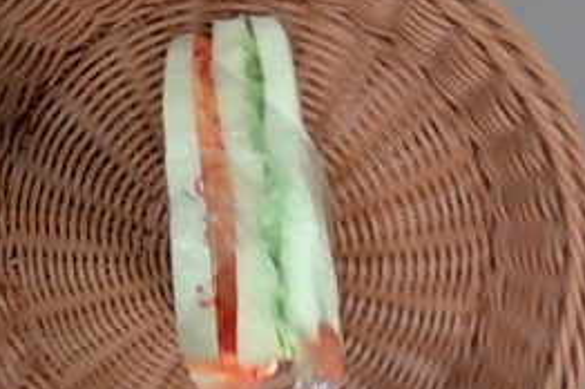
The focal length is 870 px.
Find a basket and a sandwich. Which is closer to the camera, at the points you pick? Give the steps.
Basket: at (490, 374), depth ≈ 36.6 cm
Sandwich: at (248, 213), depth ≈ 28.5 cm
Comparison: 28.5 < 36.6
Answer: sandwich
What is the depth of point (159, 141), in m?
0.362
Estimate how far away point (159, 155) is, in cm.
36.2
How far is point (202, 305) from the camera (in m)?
0.268
